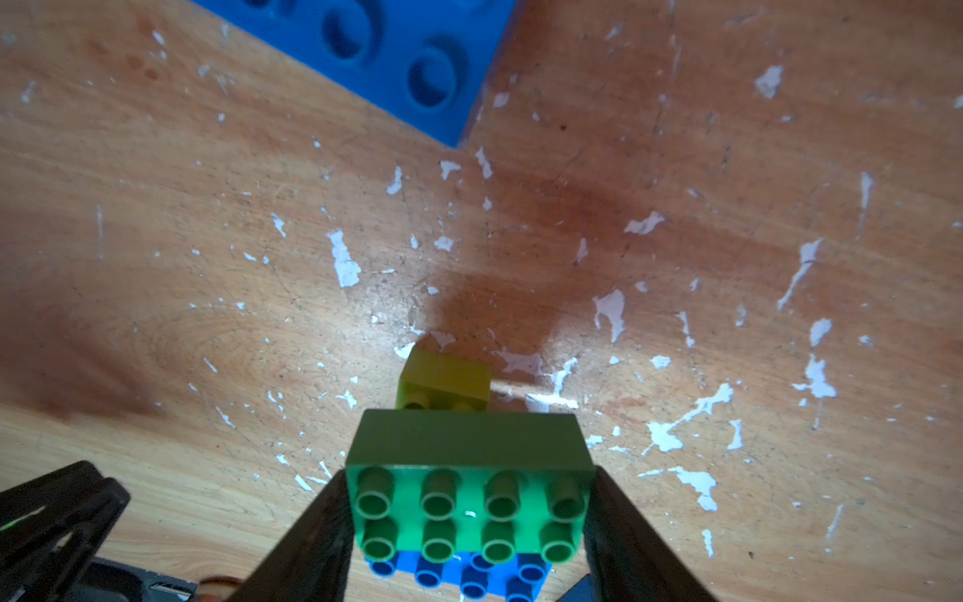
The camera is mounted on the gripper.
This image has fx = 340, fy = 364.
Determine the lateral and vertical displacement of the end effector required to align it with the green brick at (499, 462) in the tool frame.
6 millimetres to the right, 18 millimetres up

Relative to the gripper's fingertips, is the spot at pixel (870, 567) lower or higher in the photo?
Lower

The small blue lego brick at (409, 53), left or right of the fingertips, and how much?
12 millimetres to the left

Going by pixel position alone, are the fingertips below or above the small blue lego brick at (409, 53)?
Below

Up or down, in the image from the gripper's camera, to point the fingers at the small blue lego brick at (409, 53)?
Up

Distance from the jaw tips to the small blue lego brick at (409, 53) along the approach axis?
10 millimetres

